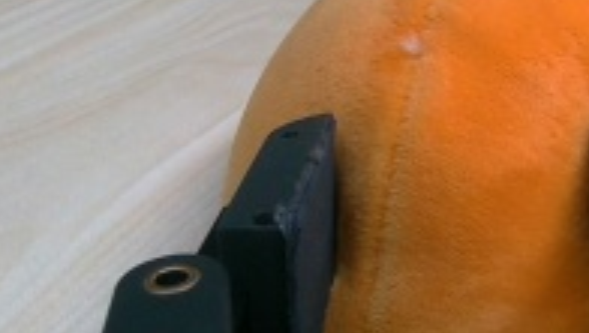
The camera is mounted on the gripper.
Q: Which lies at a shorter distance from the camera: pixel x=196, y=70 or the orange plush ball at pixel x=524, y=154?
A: the orange plush ball at pixel x=524, y=154
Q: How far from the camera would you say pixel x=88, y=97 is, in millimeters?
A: 207 millimeters
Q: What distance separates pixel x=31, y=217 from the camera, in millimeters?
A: 176 millimeters
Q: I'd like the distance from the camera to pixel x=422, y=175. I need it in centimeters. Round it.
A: 9 centimeters
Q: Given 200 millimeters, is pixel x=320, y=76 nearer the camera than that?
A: yes
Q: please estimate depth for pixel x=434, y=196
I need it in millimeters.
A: 87 millimeters
